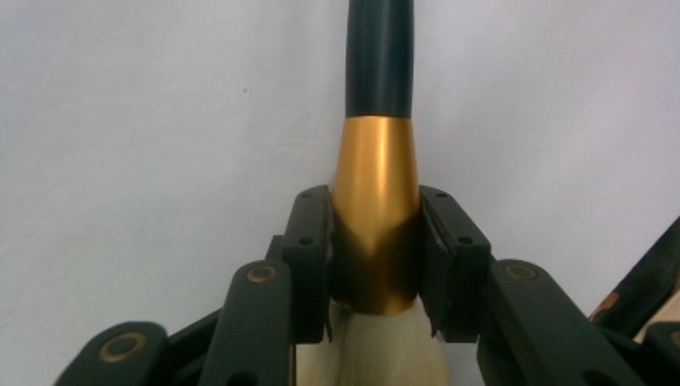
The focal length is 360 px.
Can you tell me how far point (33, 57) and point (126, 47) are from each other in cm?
2.7

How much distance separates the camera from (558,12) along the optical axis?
0.134 m

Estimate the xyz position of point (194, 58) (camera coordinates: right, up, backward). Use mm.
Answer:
(-47, 44, -116)

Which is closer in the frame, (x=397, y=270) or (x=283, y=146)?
(x=397, y=270)

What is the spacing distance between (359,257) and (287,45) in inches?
3.02

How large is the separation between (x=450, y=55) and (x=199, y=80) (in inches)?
3.45

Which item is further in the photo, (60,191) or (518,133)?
(518,133)

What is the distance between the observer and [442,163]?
0.428 ft

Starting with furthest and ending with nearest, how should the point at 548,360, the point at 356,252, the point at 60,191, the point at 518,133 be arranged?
the point at 518,133, the point at 60,191, the point at 356,252, the point at 548,360

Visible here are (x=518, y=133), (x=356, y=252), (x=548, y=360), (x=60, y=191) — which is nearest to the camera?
(x=548, y=360)

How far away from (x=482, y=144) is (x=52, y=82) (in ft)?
0.475

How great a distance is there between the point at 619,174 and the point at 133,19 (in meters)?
0.185

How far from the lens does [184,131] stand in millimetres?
117

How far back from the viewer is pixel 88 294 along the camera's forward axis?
115 millimetres

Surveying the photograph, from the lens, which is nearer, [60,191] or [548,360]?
[548,360]

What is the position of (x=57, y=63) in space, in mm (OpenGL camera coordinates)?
(-88, 40, -109)

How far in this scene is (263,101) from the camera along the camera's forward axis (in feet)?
0.393

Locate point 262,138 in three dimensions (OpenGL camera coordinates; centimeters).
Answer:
(-2.6, 1.8, -12.0)

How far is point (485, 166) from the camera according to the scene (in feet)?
0.437

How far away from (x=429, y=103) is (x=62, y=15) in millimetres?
121

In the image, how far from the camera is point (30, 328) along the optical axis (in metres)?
0.113

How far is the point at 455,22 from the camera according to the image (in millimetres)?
128

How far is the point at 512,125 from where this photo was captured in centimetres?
13.4
